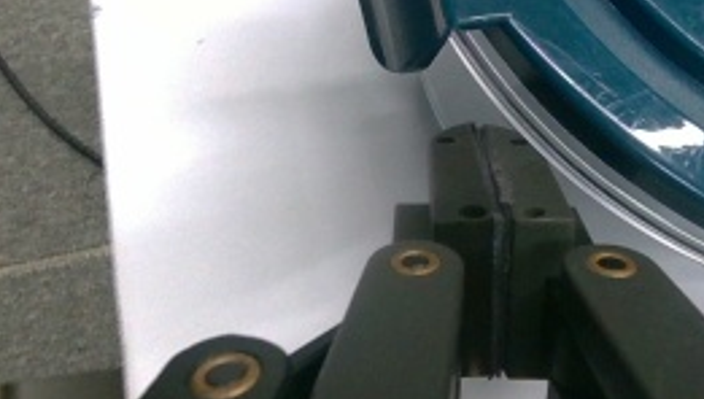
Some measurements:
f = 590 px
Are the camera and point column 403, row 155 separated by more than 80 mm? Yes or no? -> Yes
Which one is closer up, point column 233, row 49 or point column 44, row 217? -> Point column 233, row 49
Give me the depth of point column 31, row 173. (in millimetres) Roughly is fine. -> 860 mm
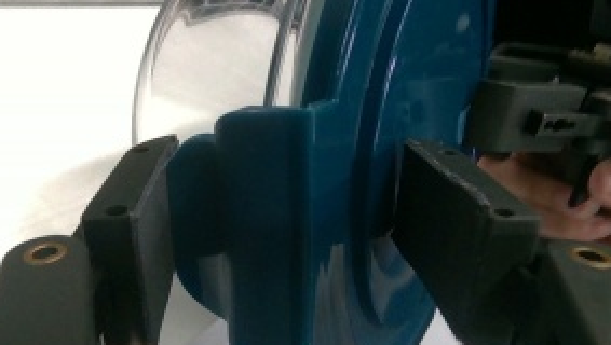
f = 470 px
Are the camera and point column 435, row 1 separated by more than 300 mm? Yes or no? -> No
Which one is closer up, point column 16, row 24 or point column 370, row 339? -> Point column 370, row 339
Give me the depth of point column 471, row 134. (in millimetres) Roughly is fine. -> 170 mm
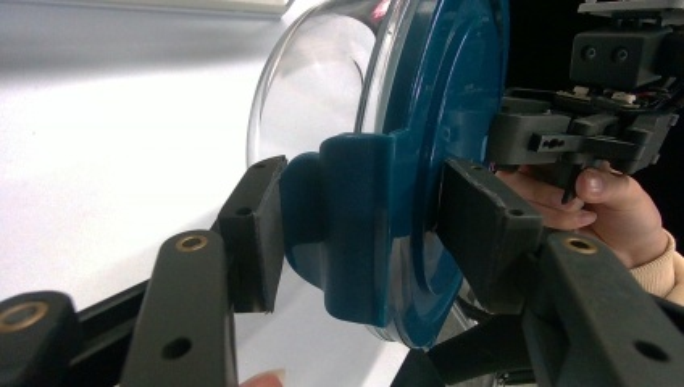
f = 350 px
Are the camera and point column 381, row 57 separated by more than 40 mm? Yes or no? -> Yes
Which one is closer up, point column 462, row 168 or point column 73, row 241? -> Point column 462, row 168
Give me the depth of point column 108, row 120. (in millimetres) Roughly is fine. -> 182 mm
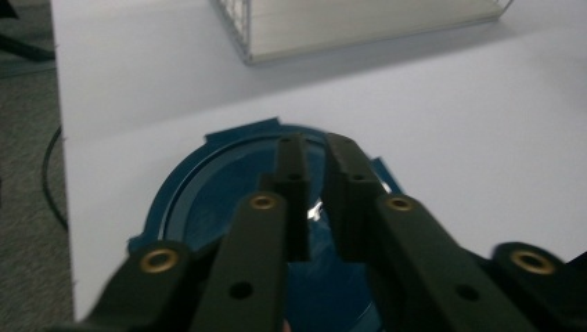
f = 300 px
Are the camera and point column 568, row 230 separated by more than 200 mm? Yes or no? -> Yes
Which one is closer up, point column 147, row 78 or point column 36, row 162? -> Point column 147, row 78
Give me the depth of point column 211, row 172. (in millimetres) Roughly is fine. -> 175 mm
